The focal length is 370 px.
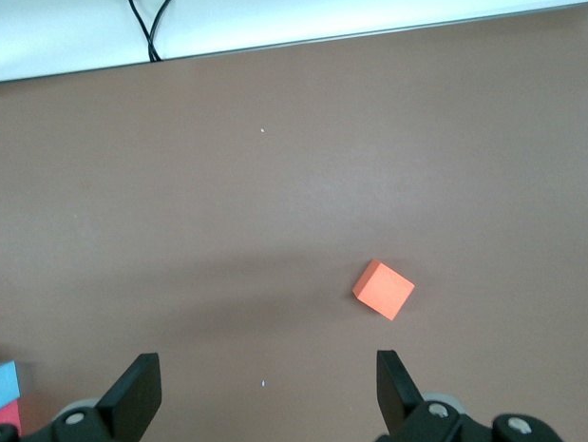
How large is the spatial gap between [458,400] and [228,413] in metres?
0.369

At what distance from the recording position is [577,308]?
57.1 centimetres

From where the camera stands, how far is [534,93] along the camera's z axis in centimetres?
57.5

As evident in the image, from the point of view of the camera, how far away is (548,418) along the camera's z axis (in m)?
0.572

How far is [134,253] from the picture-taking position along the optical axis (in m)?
0.596

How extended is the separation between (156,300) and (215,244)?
5.26 inches

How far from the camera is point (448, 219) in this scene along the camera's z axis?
579 mm

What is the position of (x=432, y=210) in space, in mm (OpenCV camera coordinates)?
(219, -16, 580)

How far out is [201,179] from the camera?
1.945ft

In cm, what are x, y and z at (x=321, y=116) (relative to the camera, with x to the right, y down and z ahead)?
(4.4, -16.6, 58.7)

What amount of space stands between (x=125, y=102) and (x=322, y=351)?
0.515 metres

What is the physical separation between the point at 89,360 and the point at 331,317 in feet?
1.323

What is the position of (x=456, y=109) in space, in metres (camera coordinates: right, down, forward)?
(0.256, -0.175, 0.579)

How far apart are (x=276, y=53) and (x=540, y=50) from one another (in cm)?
41.5

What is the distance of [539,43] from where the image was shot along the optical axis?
57.4cm

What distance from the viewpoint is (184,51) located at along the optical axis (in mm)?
593

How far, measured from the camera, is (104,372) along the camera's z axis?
59.7 centimetres

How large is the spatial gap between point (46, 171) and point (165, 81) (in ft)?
0.816
